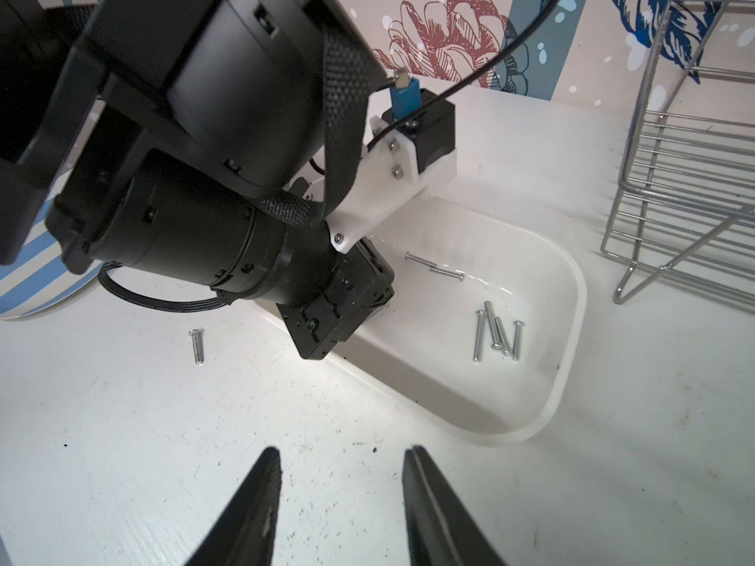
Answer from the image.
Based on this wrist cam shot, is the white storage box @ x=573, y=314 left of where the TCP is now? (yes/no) No
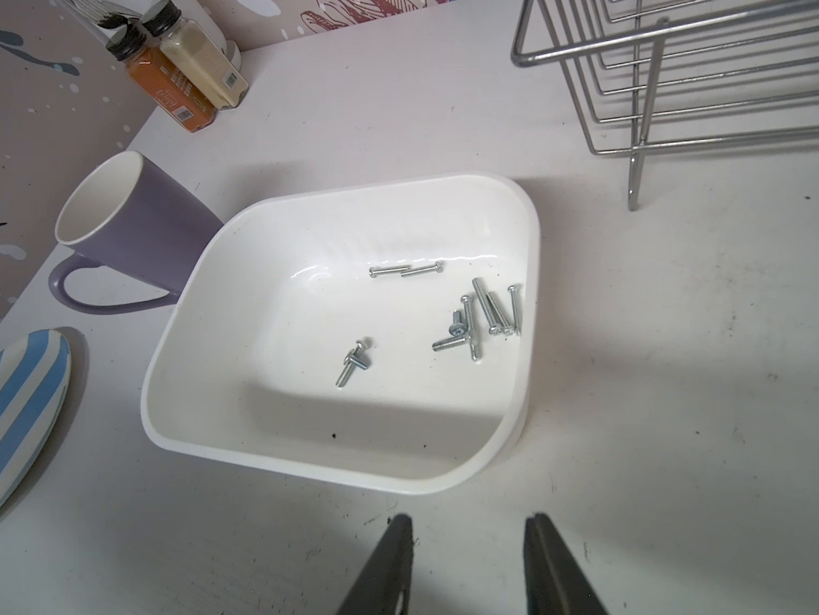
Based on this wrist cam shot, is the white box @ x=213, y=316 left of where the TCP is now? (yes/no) Yes
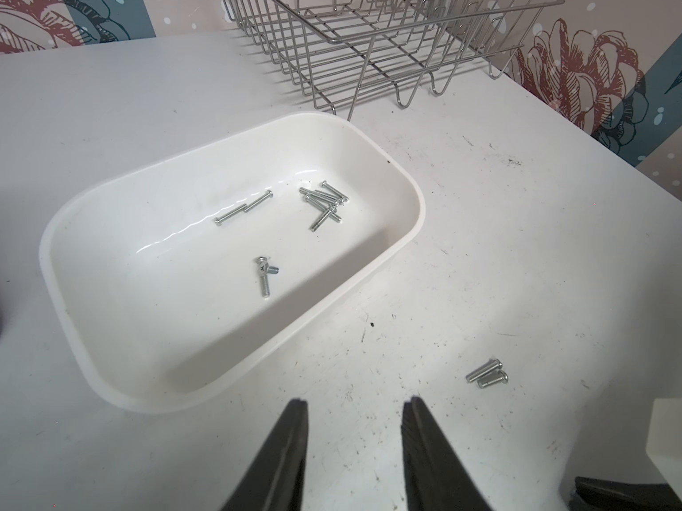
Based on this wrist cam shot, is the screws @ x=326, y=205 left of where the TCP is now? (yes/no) Yes
